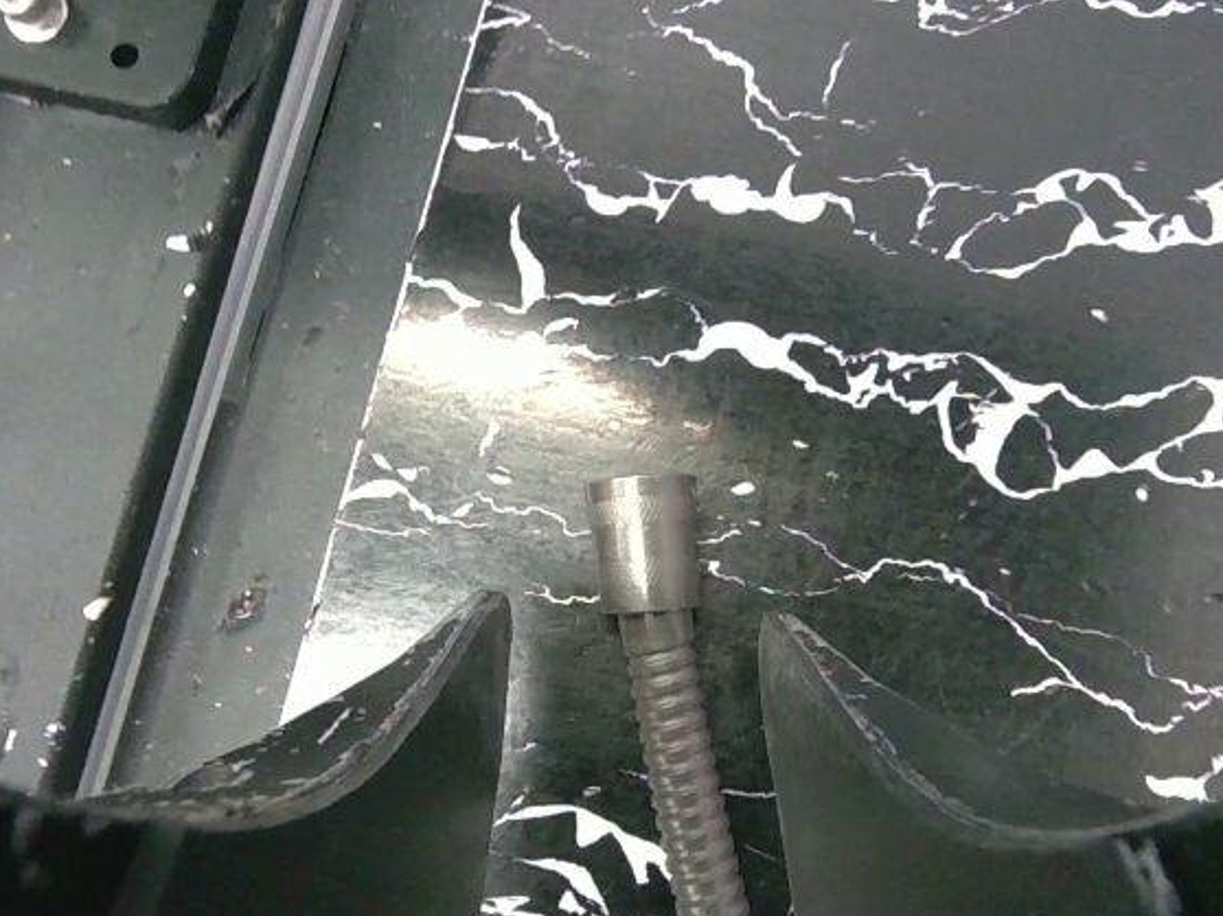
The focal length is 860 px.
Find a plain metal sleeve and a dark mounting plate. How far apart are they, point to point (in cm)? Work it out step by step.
Plain metal sleeve: at (643, 540), depth ≈ 16.7 cm
Dark mounting plate: at (75, 60), depth ≈ 18.3 cm
Difference in the image plane ≈ 16.0 cm
Depth difference = 18.3 - 16.7 = 1.6 cm
Total distance = sqrt(difference in the image plane^2 + depth difference^2) = sqrt(16.0^2 + 1.6^2) = 16.1 cm
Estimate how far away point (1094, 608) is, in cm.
17.5
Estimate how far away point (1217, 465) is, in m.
0.18
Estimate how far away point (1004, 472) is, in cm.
17.9
